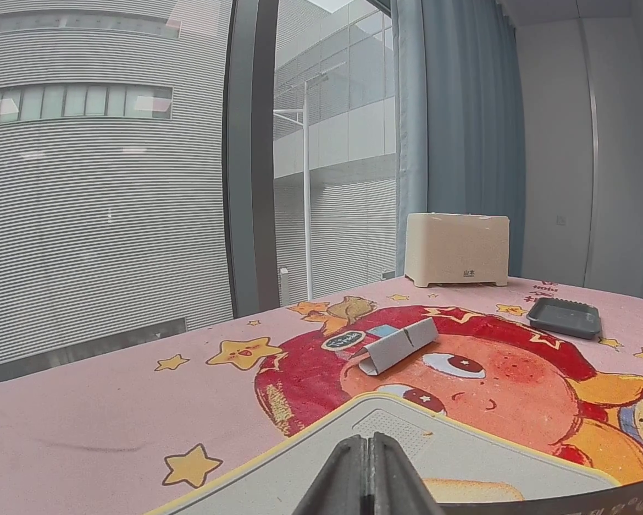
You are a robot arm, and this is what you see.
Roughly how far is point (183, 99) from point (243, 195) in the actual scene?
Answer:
about 32.5 cm
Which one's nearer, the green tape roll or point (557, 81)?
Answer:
not found
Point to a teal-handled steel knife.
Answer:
teal-handled steel knife not found
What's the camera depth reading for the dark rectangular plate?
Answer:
about 34.8 cm
